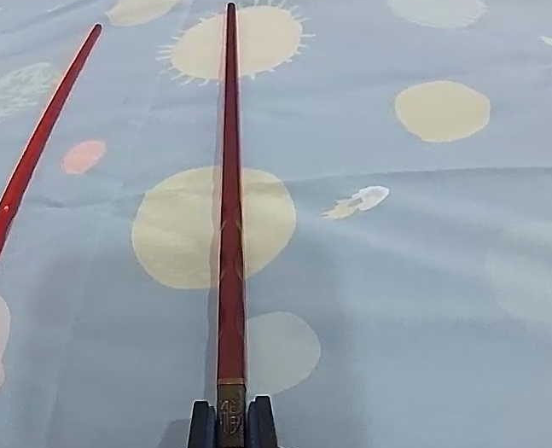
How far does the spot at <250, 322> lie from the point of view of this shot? 5.6 inches
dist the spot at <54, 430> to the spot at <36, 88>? 7.5 inches
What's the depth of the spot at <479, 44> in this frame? 8.2 inches
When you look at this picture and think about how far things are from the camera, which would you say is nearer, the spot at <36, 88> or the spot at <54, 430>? the spot at <54, 430>
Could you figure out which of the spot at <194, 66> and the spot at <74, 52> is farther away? the spot at <74, 52>
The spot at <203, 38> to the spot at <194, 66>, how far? 0.9 inches
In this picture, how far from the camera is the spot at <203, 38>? 9.7 inches
